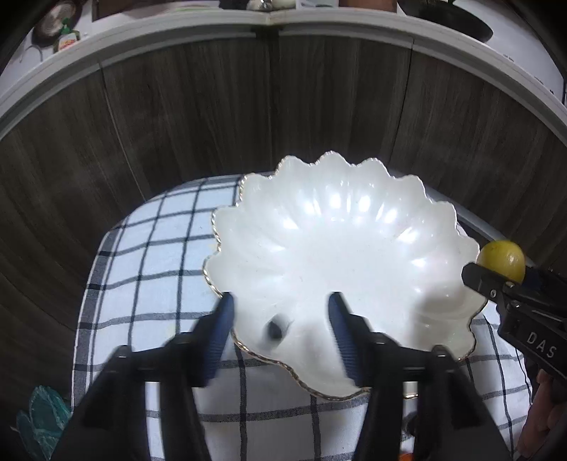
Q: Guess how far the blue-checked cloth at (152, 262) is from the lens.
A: The blue-checked cloth at (152, 262) is at a depth of 244 mm.
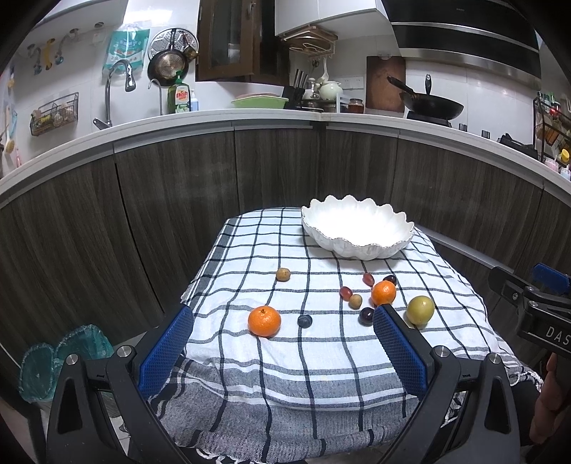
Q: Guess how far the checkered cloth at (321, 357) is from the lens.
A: The checkered cloth at (321, 357) is at a depth of 262 mm.
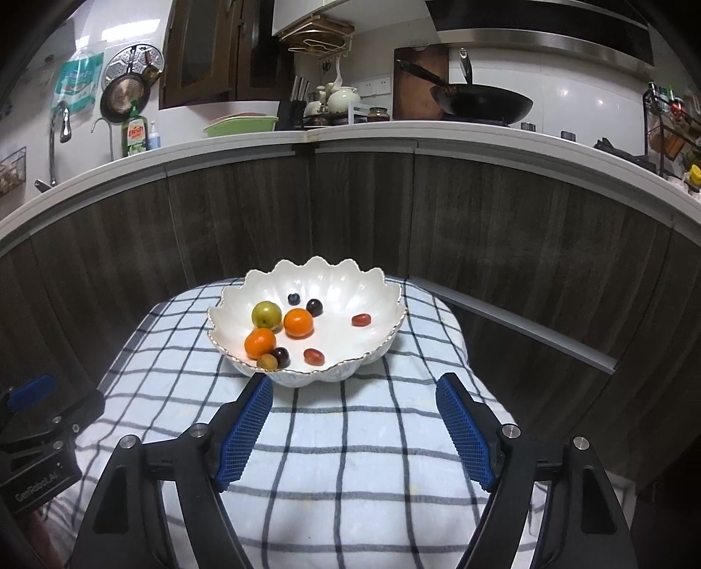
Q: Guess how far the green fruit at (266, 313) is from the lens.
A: The green fruit at (266, 313) is at a depth of 388 mm.
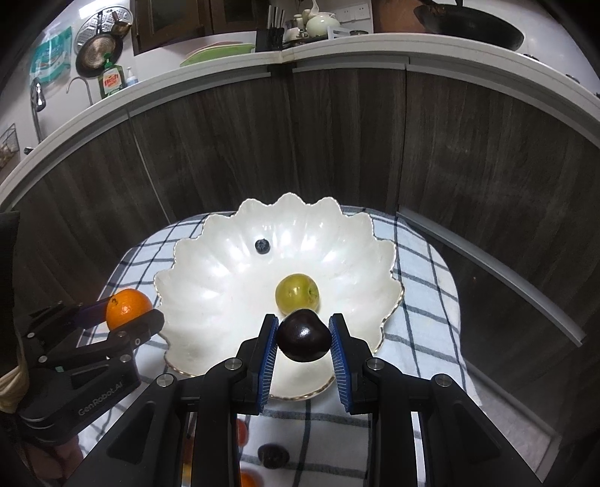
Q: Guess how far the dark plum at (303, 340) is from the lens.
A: The dark plum at (303, 340) is at a depth of 103 mm.
